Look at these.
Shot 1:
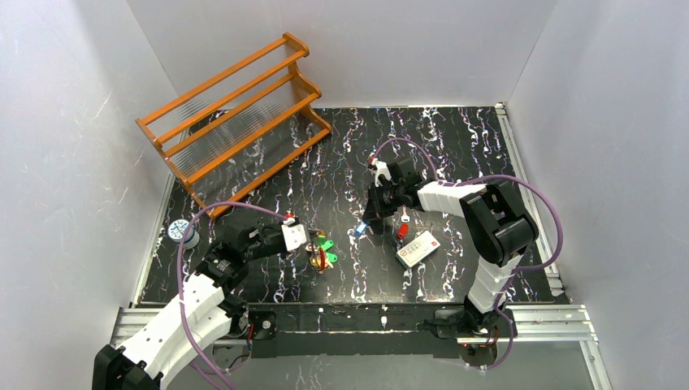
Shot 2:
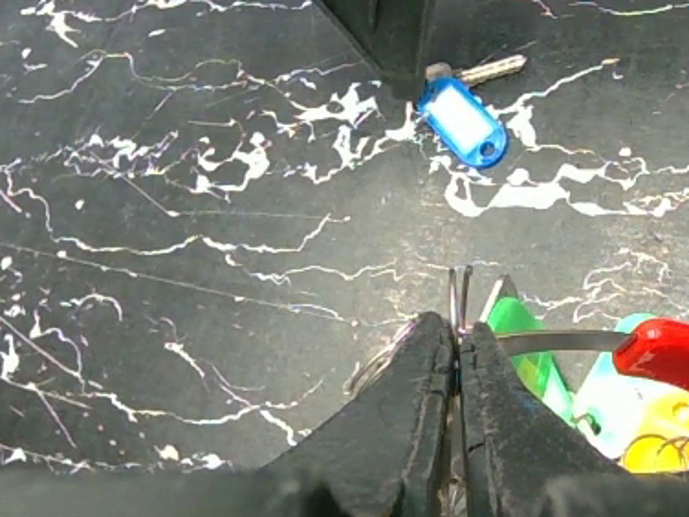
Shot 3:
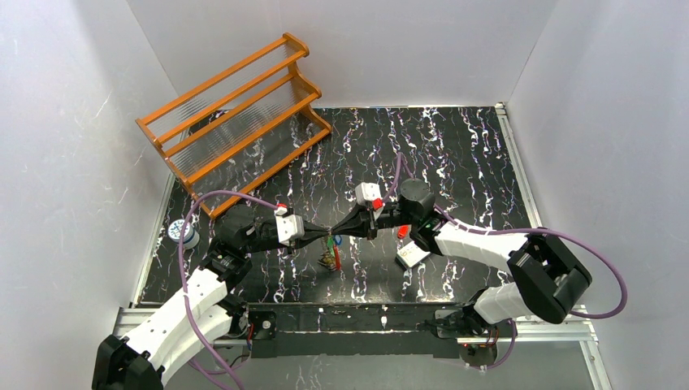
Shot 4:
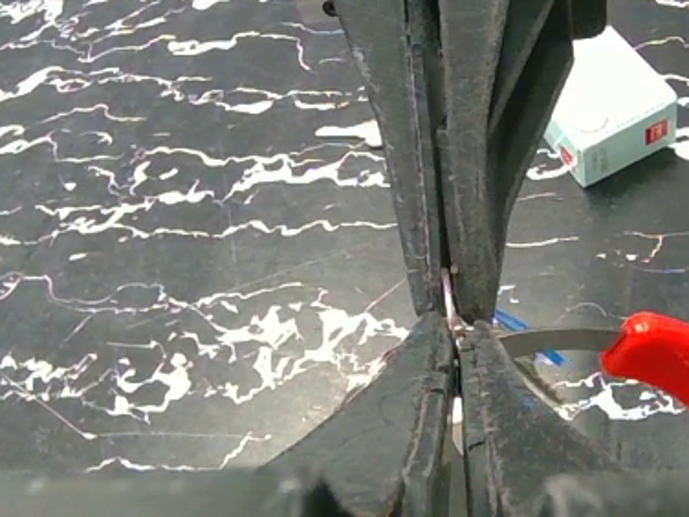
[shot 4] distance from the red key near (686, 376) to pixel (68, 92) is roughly 501 millimetres
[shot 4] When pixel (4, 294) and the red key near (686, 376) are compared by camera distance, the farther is pixel (4, 294).
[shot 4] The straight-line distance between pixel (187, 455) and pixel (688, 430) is 222 millimetres.
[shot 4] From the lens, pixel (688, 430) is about 303 millimetres away.
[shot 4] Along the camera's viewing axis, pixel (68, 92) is 569 millimetres out.
